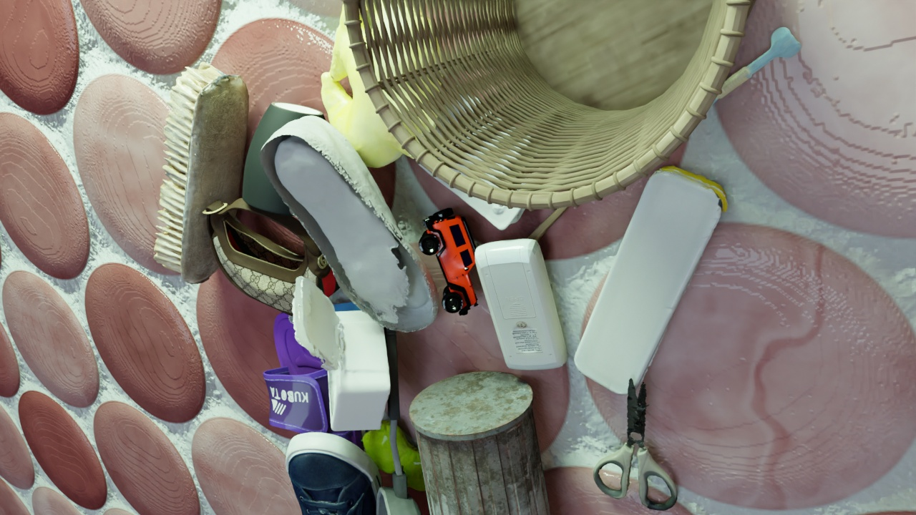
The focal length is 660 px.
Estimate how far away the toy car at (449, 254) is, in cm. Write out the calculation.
Edges: (436, 212), (474, 306)
Actual size ≈ 9.7 cm
Apparent size = √((474 − 436)² + (306 − 212)²) = 101 px
Depth = focal length × actual size ÷ apparent size = 660 × 9.7 ÷ 101 = 63.4 cm
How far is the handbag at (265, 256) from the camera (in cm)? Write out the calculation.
Edges: (215, 201), (290, 313)
Actual size ≈ 14.8 cm
Apparent size = √((290 − 215)² + (313 − 201)²) = 135 px
Depth = focal length × actual size ÷ apparent size = 660 × 14.8 ÷ 135 = 72.4 cm
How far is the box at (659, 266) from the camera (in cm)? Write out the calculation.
Edges: (698, 175), (597, 382)
Actual size ≈ 19.5 cm
Apparent size = √((698 − 597)² + (382 − 175)²) = 230 px
Depth = focal length × actual size ÷ apparent size = 660 × 19.5 ÷ 230 = 56.0 cm
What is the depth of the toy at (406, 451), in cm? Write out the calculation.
Edges: (376, 430), (422, 491)
Actual size ≈ 9.2 cm
Apparent size = √((422 − 376)² + (491 − 430)²) = 76 px
Depth = focal length × actual size ÷ apparent size = 660 × 9.2 ÷ 76 = 79.9 cm
